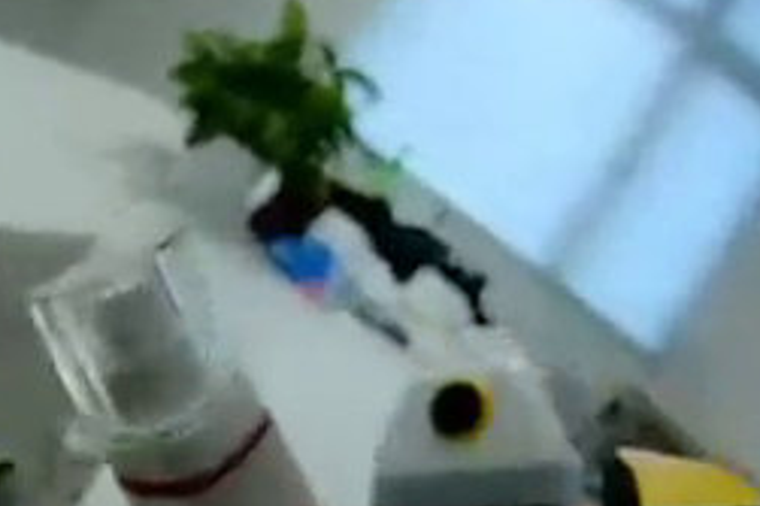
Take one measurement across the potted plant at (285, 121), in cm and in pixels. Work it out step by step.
Real size ≈ 33.6 cm
Endpoints: (214, 30), (329, 178)
Apparent size = √((329 − 214)² + (178 − 30)²) = 187 px
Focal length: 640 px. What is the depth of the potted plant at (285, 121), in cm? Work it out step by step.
Depth = focal length × real size / apparent size = 640 × 33.6 / 187 = 115.0 cm
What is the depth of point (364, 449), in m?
0.66
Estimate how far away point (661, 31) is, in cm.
205.5
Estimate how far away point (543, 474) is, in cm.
20.1
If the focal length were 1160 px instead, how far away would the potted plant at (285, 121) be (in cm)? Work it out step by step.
Depth = focal length × real size / apparent size = 1160 × 33.6 / 187 = 208.4 cm
